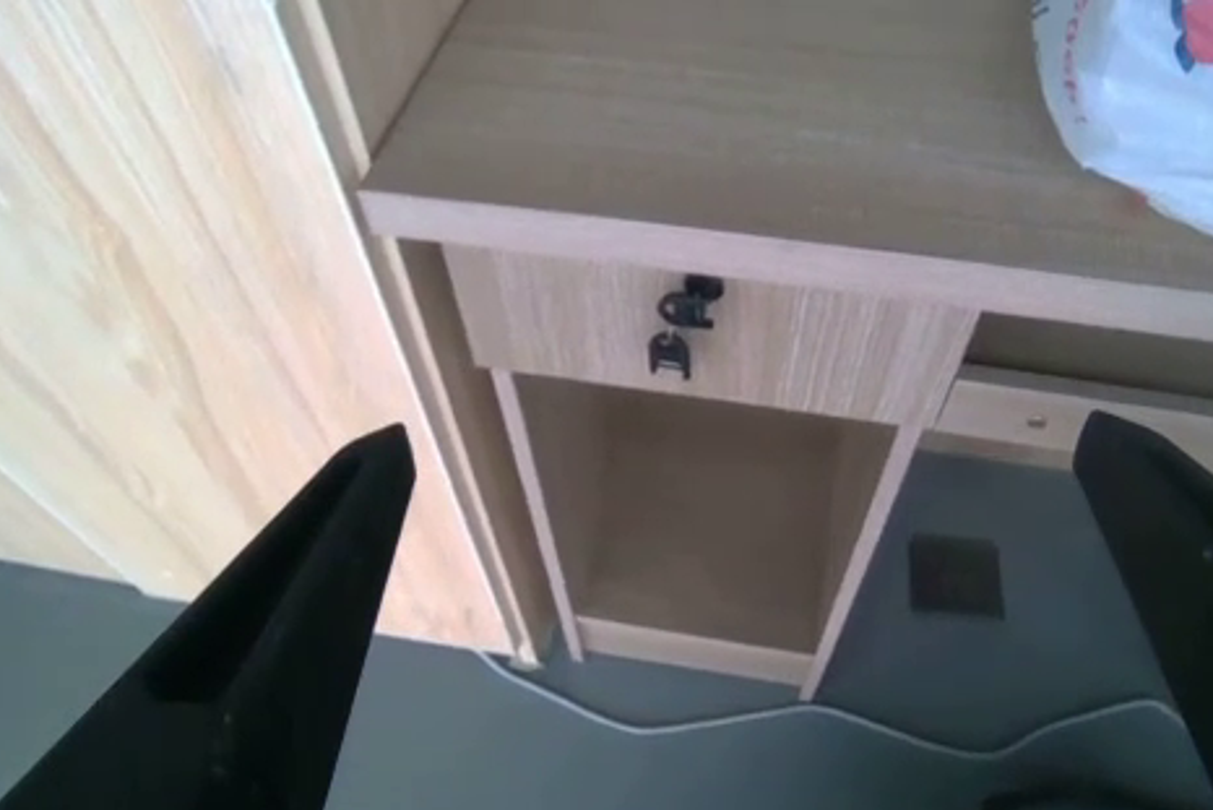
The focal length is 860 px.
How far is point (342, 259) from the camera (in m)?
0.445
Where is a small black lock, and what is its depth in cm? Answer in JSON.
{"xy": [670, 350], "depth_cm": 44.1}
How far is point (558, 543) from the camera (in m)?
0.730
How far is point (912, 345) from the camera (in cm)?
43.6
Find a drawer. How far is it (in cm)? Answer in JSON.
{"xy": [826, 352], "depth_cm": 45.0}
